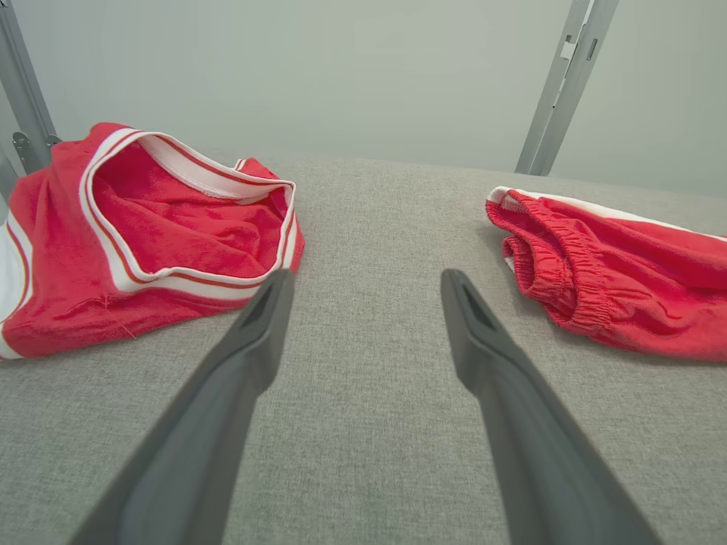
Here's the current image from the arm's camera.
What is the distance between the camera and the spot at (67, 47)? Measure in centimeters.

approx. 62.7 cm

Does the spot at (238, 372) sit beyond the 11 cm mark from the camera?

nope

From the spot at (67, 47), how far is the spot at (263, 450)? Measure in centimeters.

approx. 83.3 cm

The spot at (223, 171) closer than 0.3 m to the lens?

yep

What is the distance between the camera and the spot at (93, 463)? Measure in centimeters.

approx. 16.0 cm

